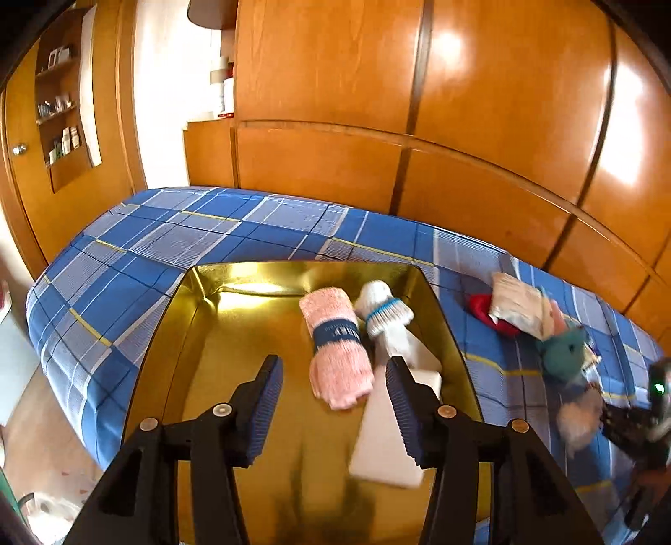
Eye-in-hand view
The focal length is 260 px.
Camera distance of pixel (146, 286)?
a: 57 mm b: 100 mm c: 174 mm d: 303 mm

d

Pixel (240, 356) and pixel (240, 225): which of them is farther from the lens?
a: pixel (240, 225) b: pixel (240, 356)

a

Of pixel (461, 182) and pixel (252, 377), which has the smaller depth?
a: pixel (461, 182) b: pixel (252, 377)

b

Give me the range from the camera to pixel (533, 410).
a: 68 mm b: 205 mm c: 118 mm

b

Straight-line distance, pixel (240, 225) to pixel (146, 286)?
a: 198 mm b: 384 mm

a

